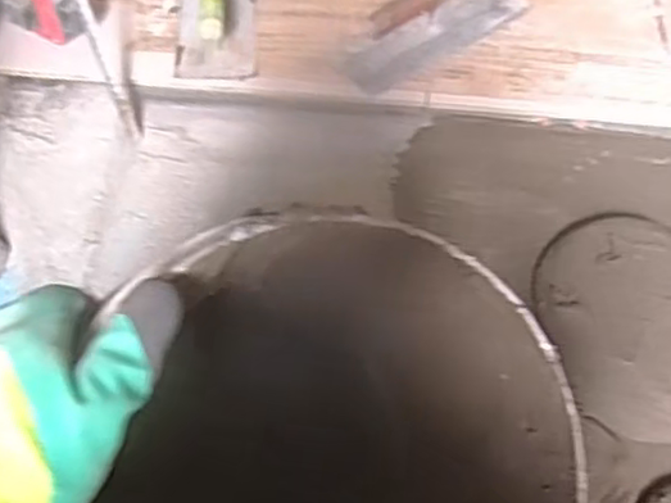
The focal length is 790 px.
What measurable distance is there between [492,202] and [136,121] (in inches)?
17.88

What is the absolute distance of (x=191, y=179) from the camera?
991 millimetres

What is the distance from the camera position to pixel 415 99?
103.4 centimetres

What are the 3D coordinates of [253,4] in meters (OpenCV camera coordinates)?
(-0.109, -0.331, 1.099)

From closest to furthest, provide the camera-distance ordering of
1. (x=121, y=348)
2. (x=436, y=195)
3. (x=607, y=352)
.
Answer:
(x=121, y=348) < (x=607, y=352) < (x=436, y=195)

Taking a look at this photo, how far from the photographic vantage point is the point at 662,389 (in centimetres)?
80.8

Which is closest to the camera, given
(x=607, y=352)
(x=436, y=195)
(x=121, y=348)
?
(x=121, y=348)

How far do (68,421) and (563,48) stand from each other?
93.1cm

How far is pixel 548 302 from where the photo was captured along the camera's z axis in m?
0.875

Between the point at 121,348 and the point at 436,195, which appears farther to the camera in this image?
the point at 436,195

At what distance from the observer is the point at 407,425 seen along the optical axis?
619 mm

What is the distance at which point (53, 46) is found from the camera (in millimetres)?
1036

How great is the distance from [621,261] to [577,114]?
0.818 feet

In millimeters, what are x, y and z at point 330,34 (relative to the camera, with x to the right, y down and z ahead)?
(-5, -284, 1067)

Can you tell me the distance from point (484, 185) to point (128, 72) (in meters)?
0.474

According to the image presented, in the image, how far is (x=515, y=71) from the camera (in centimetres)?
106.1

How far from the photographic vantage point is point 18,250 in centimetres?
90.1

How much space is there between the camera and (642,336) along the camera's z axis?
2.679 feet

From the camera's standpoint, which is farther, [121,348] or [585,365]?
[585,365]

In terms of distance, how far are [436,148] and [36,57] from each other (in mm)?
522

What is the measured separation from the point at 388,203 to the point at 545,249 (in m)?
0.200

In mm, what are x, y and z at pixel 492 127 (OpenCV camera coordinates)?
(204, -159, 1032)
